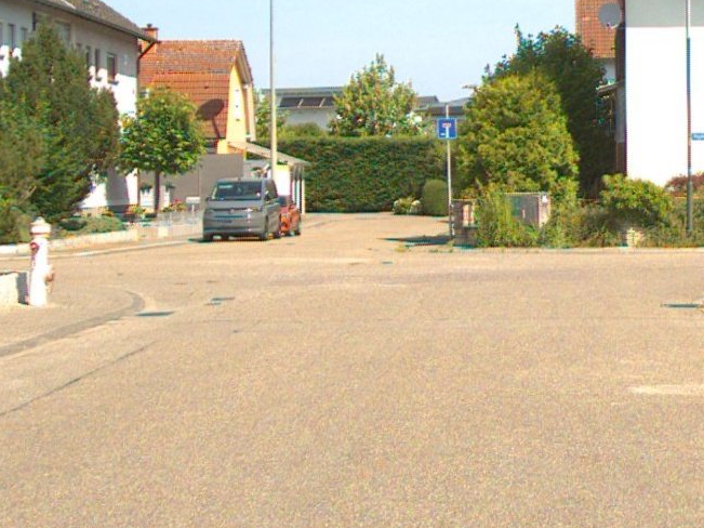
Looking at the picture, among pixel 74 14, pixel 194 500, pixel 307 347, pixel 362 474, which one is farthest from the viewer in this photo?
pixel 74 14

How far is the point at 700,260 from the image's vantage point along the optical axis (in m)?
28.2

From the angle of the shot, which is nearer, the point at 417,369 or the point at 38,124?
the point at 417,369

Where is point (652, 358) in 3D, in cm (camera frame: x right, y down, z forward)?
(241, 74, 1392)

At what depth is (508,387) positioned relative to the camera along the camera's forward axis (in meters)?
12.2

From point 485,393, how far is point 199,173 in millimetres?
62421

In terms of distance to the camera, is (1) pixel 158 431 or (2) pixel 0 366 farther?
(2) pixel 0 366

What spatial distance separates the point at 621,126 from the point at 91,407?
32188 mm

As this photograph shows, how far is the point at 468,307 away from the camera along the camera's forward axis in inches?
770

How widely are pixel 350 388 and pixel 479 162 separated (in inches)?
1233

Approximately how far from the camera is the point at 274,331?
675 inches

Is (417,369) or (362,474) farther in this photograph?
(417,369)

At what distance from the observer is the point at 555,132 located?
4294 cm

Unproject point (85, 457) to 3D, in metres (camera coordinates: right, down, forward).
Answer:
(-1.39, 0.97, 9.61)

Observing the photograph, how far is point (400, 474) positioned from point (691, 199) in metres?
27.5

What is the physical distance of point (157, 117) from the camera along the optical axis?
61264 millimetres

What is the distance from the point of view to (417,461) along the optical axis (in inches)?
358

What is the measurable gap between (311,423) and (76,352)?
18.0 feet

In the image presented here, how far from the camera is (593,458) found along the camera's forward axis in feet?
30.6

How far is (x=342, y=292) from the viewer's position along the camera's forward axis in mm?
22527

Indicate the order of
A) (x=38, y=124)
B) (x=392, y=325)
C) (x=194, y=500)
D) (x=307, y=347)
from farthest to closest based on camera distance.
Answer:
(x=38, y=124) → (x=392, y=325) → (x=307, y=347) → (x=194, y=500)

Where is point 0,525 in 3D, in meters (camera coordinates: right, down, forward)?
(-1.49, 1.06, 7.82)

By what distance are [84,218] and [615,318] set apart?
33.6 m
